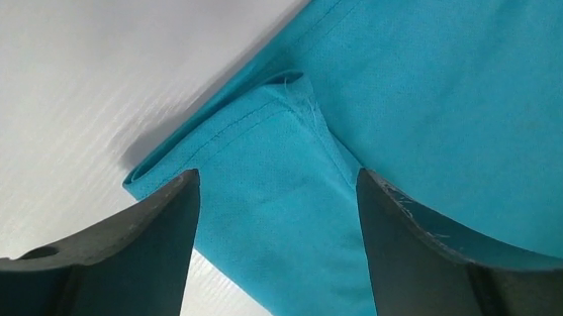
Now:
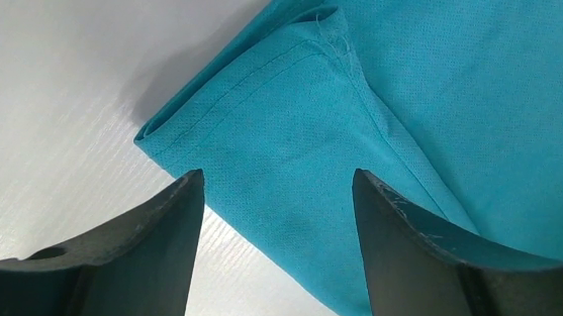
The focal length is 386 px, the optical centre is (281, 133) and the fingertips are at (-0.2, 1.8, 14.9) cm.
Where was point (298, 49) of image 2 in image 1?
[270, 106]
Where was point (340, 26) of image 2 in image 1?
[305, 89]
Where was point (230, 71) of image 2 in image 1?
[210, 124]
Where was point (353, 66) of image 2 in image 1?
[317, 122]
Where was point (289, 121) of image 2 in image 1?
[263, 167]
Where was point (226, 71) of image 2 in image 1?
[207, 124]
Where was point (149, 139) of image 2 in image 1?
[135, 184]
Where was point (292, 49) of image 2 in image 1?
[265, 106]
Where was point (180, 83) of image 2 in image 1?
[165, 133]
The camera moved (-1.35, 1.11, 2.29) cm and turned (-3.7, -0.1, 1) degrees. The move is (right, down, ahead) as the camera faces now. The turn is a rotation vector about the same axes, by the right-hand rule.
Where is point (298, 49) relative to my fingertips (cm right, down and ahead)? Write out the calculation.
Match in image 1: (270, 106)
Lens distortion: small
Corrected for the turn = (270, 106) rotated by (3.7, 0.1, -1) degrees = (270, 81)
Shift in y = 81 - 49 = 32 px
Pixels from centre = 81 - 133 = -52 px
Depth = (focal length · move down - pixels from centre · move ahead) / shift = (386 · 1.11 - (-52) · 2.29) / 32 = (428.46 - (-119.08)) / 32 = 547.54 / 32 = 17.1 cm
Right of the camera = (x - centre x) · depth / focal length = (298 - 281) · 17.1 / 386 = 0.8 cm
Down from the camera = (y - centre y) · depth / focal length = (49 - 133) · 17.1 / 386 = -3.7 cm
From the fingertips = (right, down, depth) - fingertips = (0.8, -3.7, 17.1) - (-0.2, 1.8, 14.9) = (1.0, -5.5, 2.2) cm
Is that point where the fingertips would close? no
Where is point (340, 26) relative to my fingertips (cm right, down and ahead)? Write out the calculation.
Match in image 1: (305, 89)
Lens distortion: small
Corrected for the turn = (305, 89) rotated by (3.7, 0.1, -1) degrees = (305, 63)
Shift in y = 63 - 26 = 37 px
Pixels from centre = 63 - 133 = -70 px
Depth = (focal length · move down - pixels from centre · move ahead) / shift = (386 · 1.11 - (-70) · 2.29) / 37 = (428.46 - (-160.3)) / 37 = 588.76 / 37 = 15.9 cm
Right of the camera = (x - centre x) · depth / focal length = (340 - 281) · 15.9 / 386 = 2.4 cm
Down from the camera = (y - centre y) · depth / focal length = (26 - 133) · 15.9 / 386 = -4.4 cm
From the fingertips = (right, down, depth) - fingertips = (2.4, -4.4, 15.9) - (-0.2, 1.8, 14.9) = (2.6, -6.2, 1.0) cm
Is that point where the fingertips would close? no
